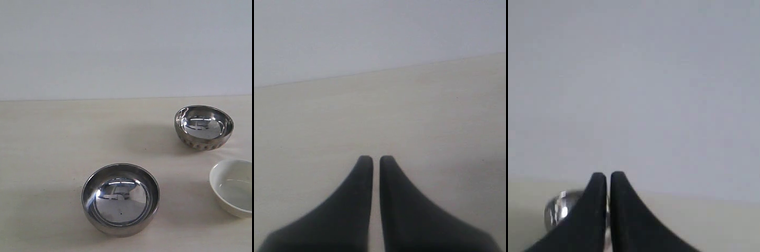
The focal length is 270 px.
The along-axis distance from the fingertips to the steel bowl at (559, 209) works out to 12in.
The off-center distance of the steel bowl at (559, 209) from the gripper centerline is 4in to the left.
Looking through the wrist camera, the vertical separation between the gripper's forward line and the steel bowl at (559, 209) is 10in down.
